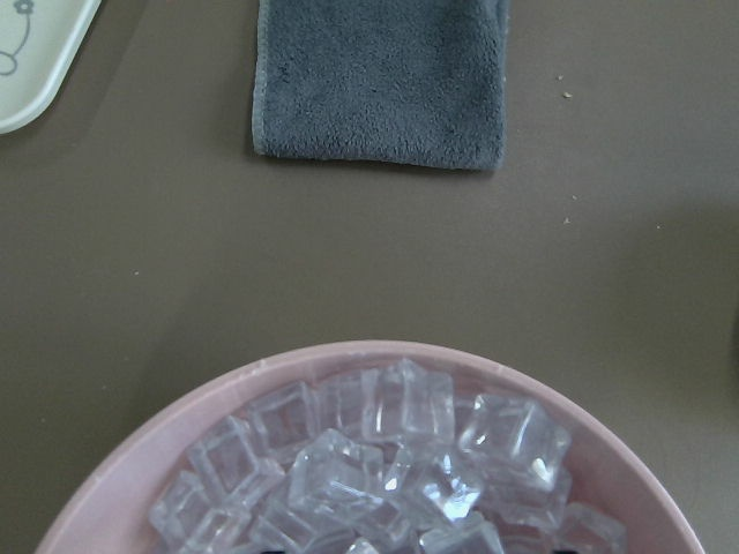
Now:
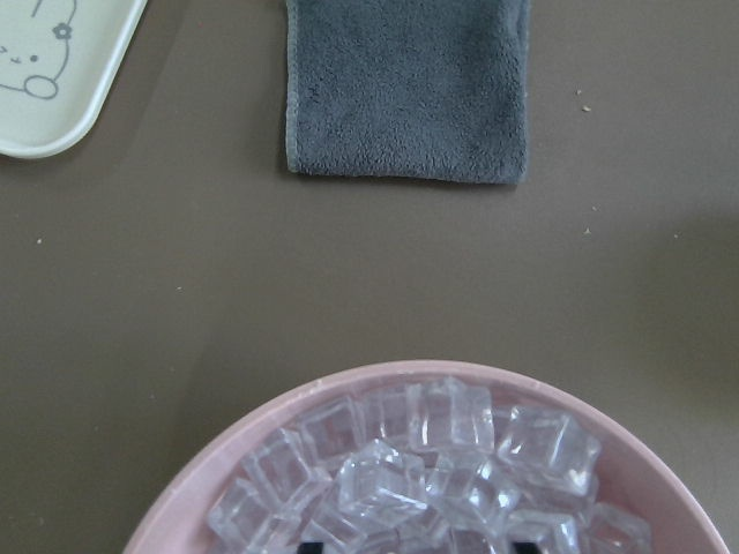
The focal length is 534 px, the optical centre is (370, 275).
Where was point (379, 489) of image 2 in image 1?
[332, 483]
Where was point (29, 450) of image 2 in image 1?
out of view
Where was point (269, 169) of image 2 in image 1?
[236, 150]
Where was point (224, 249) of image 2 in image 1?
[186, 234]
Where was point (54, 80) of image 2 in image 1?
[14, 55]
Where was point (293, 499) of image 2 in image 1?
[239, 491]
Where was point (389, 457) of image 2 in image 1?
[346, 449]
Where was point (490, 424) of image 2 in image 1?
[450, 412]
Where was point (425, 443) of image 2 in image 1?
[378, 431]
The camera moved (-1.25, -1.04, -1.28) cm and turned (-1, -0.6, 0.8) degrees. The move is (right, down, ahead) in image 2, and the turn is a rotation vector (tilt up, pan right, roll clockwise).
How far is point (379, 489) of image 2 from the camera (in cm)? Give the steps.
Match in image 1: (332, 483)
Lens distortion: small
Without the rotation = (332, 483) rotated by (1, 0.6, -0.8) degrees = (341, 473)
Parallax in x = 341 − 379 = -38 px
Pixels from centre = 341 − 370 = -29 px
Depth = (focal length × move right − pixels from centre × move ahead) / parallax = (534 × (-1.25) − (-29) × (-1.28)) / (-38) = (-667.5 − 37.12) / (-38) = -704.62 / (-38) = 18.5 cm
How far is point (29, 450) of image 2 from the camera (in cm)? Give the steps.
Match in image 1: out of view, so can't triangulate
Depth ≈ 25.3 cm
